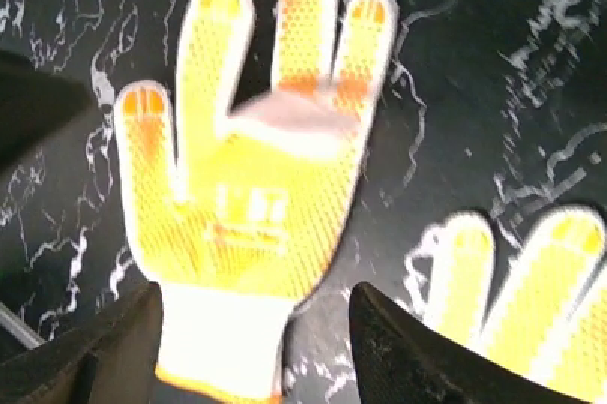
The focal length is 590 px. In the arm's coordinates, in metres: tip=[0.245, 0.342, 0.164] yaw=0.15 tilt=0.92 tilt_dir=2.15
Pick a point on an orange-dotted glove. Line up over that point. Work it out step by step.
Orange-dotted glove: pixel (236, 220)
Where the gripper would land: (409, 246)
Error right in the image ≈ -0.087 m
Error up in the image ≈ 0.010 m
Image right, in the arm's axes = (cos(yaw), sin(yaw)) = (cos(0.15), sin(0.15)) = (0.989, 0.149)
Image up, in the arm's axes = (-sin(yaw), cos(yaw)) = (-0.149, 0.989)
Move = error right × image right + error up × image up = -0.087 × (0.989, 0.149) + 0.010 × (-0.149, 0.989) = (-0.088, -0.003) m
Goal = tip + move = (0.245, 0.342) + (-0.088, -0.003) = (0.157, 0.339) m
Length of the move = √((-0.088)² + (-0.003)²) = 0.088 m
Lined up already (within 0.02 m)? 0.088 ≥ 0.02, so no
